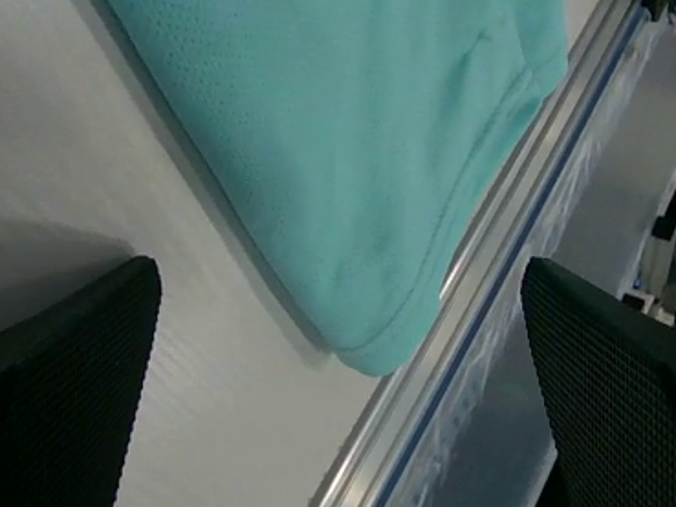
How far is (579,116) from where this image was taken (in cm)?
40.8

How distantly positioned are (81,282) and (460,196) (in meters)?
0.138

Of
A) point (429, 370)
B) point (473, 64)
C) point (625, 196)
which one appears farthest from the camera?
point (625, 196)

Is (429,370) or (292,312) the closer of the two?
(292,312)

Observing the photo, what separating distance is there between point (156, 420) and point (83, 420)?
0.209ft

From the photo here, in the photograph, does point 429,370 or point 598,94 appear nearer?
point 429,370

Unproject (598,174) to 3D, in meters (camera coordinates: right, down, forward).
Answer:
(0.180, -0.054, 0.489)

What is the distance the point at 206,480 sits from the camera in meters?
0.204

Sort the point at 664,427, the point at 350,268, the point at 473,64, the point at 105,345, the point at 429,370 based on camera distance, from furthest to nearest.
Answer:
the point at 429,370 > the point at 473,64 > the point at 350,268 > the point at 105,345 > the point at 664,427

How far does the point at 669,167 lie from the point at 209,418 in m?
0.763

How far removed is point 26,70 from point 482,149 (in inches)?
6.50

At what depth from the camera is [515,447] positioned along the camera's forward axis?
22.26 inches

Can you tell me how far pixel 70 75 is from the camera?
0.388 feet

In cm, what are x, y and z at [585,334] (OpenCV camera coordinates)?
(4.0, 1.3, 11.6)

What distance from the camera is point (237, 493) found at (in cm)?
22.2

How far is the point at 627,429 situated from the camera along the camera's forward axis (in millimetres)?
99

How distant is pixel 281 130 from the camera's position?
15.8 centimetres

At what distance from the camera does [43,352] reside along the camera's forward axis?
0.322 ft

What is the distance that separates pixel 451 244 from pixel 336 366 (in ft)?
0.187

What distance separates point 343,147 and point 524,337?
31.7 cm

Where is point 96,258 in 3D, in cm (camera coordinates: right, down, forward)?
(-4.6, 0.1, 13.9)

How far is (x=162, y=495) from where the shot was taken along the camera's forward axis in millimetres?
188
